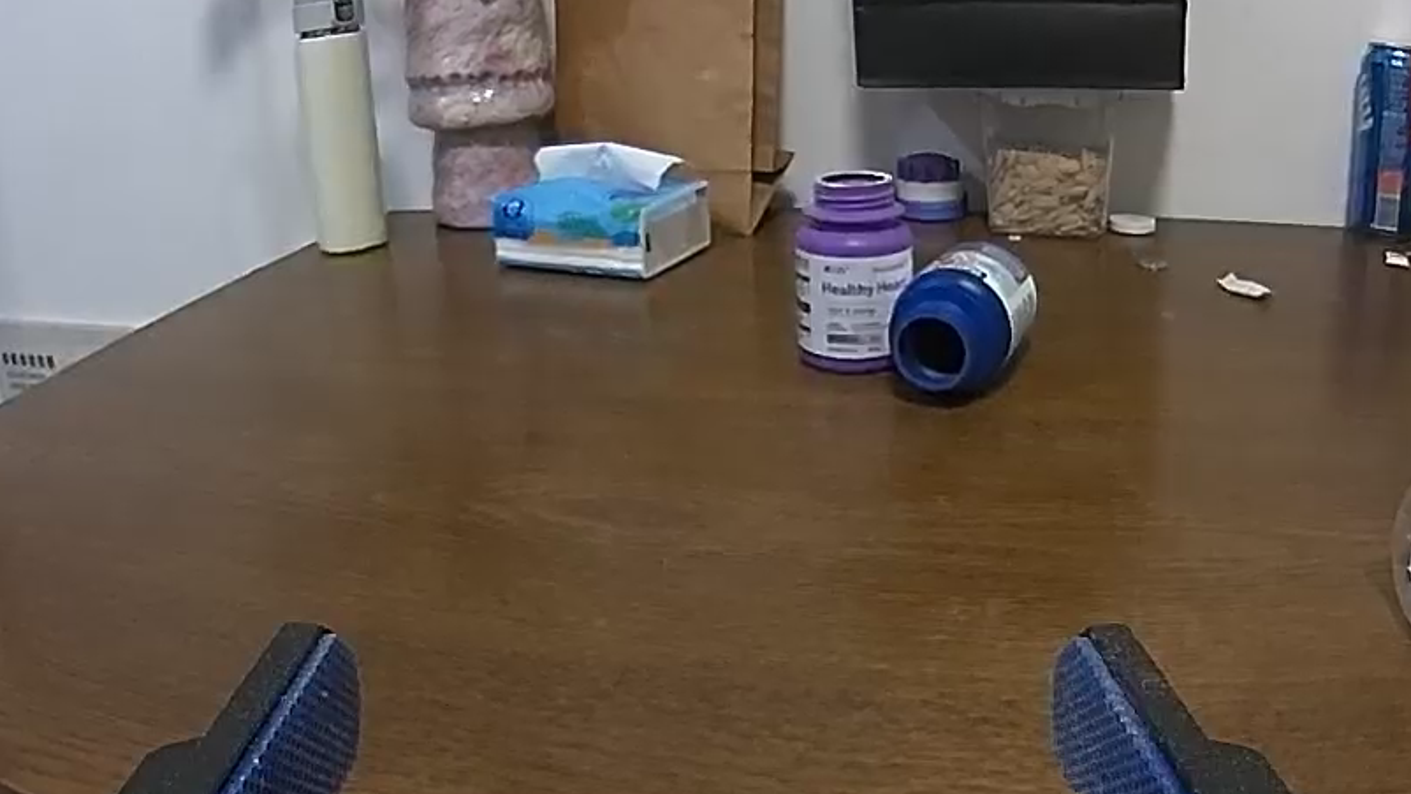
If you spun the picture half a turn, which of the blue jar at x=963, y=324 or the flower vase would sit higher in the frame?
The blue jar
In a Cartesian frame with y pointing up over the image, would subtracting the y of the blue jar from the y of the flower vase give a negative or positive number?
Positive
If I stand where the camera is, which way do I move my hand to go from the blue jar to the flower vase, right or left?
Left
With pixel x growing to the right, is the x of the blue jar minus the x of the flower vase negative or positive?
Positive
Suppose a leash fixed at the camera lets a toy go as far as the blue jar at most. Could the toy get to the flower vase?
No
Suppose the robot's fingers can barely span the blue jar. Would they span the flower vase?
No
